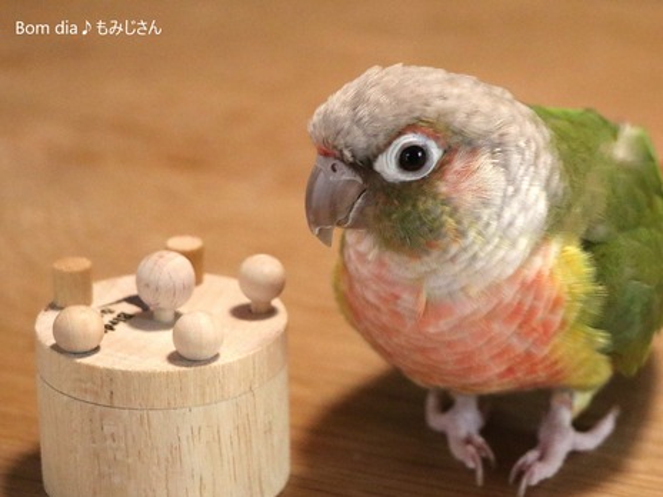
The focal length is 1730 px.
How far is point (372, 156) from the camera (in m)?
0.396
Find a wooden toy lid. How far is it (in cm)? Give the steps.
Location: (156, 357)
Endpoints: (39, 360), (285, 340)
Size in the image = sqrt((285 - 39)^2 + (360 - 340)^2) = 247 px
Actual size ≈ 5.7 cm
Distance = focal length * actual size / size in the image = 1730 * 5.7 / 247 = 39.9 cm
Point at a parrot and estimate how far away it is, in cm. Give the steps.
Location: (493, 249)
Endpoints: (352, 82), (617, 412)
Size in the image = sqrt((617 - 352)^2 + (412 - 82)^2) = 423 px
Actual size ≈ 10.2 cm
Distance = focal length * actual size / size in the image = 1730 * 10.2 / 423 = 41.7 cm
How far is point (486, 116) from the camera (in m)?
0.402
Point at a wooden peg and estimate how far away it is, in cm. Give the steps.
Location: (165, 283)
Endpoints: (163, 322), (166, 250)
Size in the image = sqrt((166 - 163)^2 + (322 - 250)^2) = 72 px
Actual size ≈ 1.7 cm
Distance = focal length * actual size / size in the image = 1730 * 1.7 / 72 = 40.8 cm
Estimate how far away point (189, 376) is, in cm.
39.7
